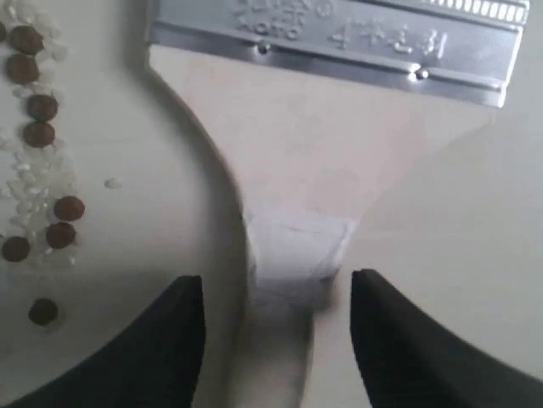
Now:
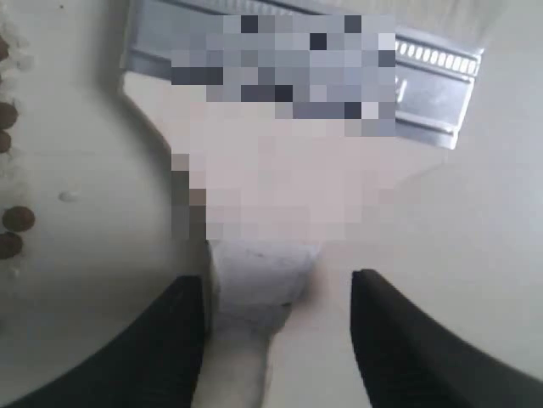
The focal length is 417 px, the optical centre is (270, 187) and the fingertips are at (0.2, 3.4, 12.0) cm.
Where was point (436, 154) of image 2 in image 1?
[483, 113]
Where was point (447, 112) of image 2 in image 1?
[493, 66]
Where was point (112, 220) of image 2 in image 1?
[155, 204]
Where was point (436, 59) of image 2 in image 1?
[479, 8]
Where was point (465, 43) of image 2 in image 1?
out of view
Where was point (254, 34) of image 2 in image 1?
out of view
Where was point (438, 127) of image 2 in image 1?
[484, 83]
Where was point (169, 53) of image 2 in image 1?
[190, 21]
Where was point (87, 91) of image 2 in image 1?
[117, 72]
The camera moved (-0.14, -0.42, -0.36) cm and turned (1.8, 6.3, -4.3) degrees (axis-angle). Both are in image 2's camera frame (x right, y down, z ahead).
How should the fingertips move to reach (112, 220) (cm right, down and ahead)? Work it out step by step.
Same point in image 1: (155, 204)
Lens distortion: small
Without the rotation = (155, 204) rotated by (-1.8, -6.3, 4.3) degrees = (102, 207)
Disparity in y = 207 - 220 = -13 px
Pixels from centre = 207 - 187 = 20 px
Depth = (focal length * move down - pixels from centre * move ahead) / disparity = (417 * (-0.42) - 20 * (-0.36)) / (-13) = (-175.14 - (-7.2)) / (-13) = -167.94 / (-13) = 12.9 cm
Right of the camera = (x - centre x) * depth / focal length = (112 - 270) * 12.9 / 417 = -4.9 cm
Down from the camera = (y - centre y) * depth / focal length = (220 - 187) * 12.9 / 417 = 1.0 cm
Offset = (right, down, depth) - fingertips = (-4.9, 1.0, 12.9) - (0.2, 3.4, 12.0) = (-5.1, -2.4, 0.9) cm
Would closing now pinch that exact spot? no
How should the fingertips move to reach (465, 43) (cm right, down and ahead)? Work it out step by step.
Same point in image 1: out of view, so can't triangulate
Estimated depth: about 11.4 cm
Right of the camera = (x - centre x) * depth / focal length = (465 - 270) * 11.4 / 417 = 5.3 cm
Down from the camera = (y - centre y) * depth / focal length = (43 - 187) * 11.4 / 417 = -3.9 cm
Offset = (right, down, depth) - fingertips = (5.3, -3.9, 11.4) - (0.2, 3.4, 12.0) = (5.1, -7.3, -0.6) cm
Would closing now pinch that exact spot? no
